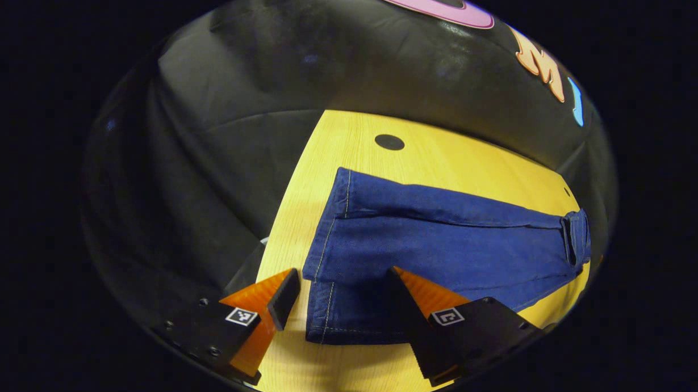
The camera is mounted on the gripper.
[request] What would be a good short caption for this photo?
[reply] An open gripper reaches over dark blue denim laid out on a light wooden table.
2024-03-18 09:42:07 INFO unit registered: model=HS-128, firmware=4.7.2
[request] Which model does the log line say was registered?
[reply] The log line gives the model as HS-128.
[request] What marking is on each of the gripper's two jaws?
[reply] Each jaw has a small black-and-white square marker on it.
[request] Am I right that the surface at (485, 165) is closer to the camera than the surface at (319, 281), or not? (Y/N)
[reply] N
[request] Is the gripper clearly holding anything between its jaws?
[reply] No, the jaws are open with nothing clearly gripped between them.
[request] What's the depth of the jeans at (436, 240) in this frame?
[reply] That's 17.7 centimetres.
